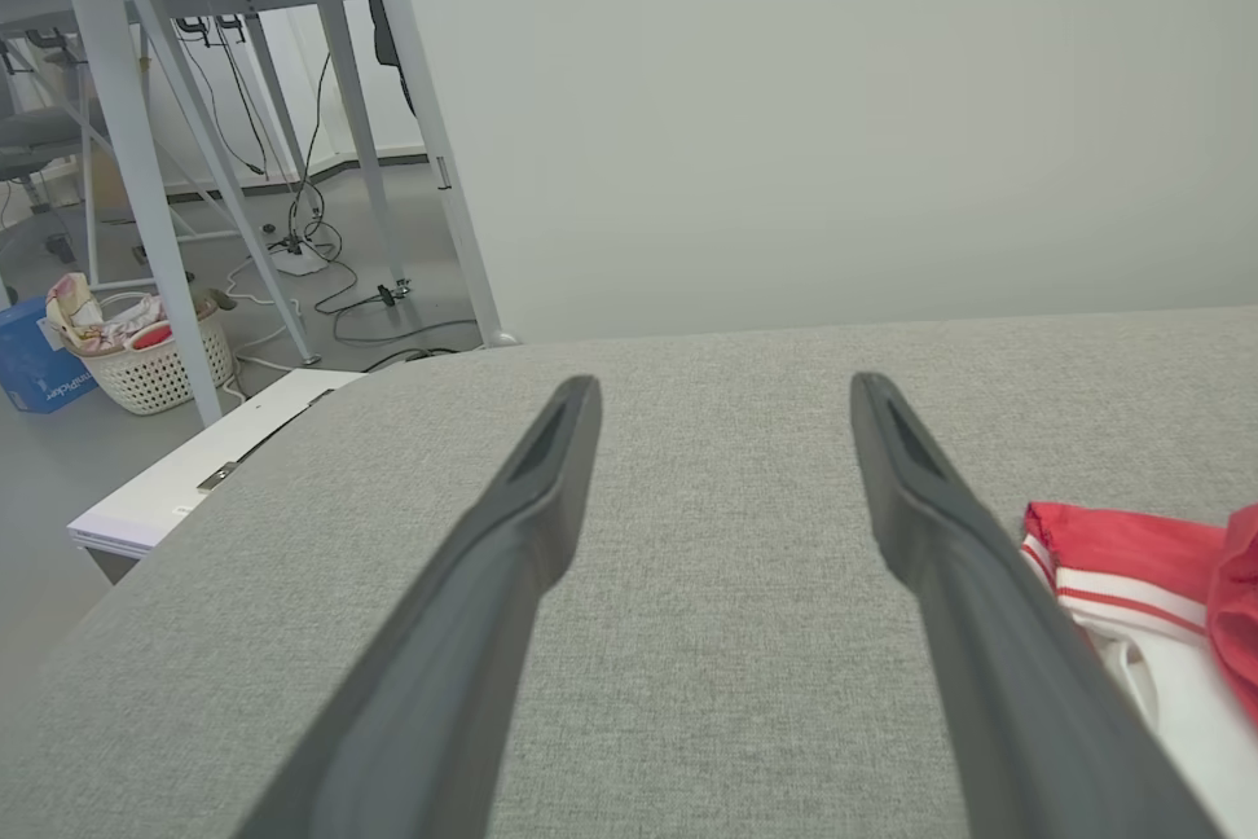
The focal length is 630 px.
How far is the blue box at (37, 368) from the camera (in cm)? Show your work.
Physical size ~ 21.9 cm
Edge pixels: (0, 312), (62, 406)
Size in pixels = sqrt((62 - 0)**2 + (406 - 312)**2) = 113 px
Depth = focal length * physical size / size in pixels = 630 * 21.9 / 113 = 122.1 cm
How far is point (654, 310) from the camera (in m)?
0.727
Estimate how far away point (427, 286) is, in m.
1.652
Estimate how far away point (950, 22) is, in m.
0.541
